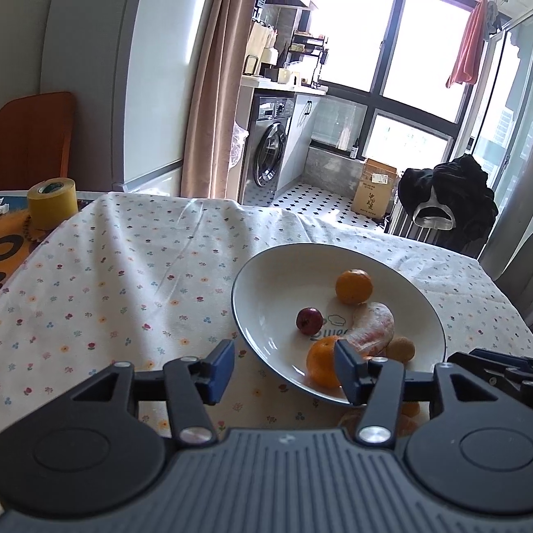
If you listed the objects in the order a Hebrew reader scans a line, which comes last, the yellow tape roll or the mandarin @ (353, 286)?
the yellow tape roll

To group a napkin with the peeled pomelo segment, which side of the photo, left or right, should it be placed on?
right

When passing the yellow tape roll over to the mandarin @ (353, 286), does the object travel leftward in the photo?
no

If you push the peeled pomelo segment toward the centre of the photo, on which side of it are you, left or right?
right

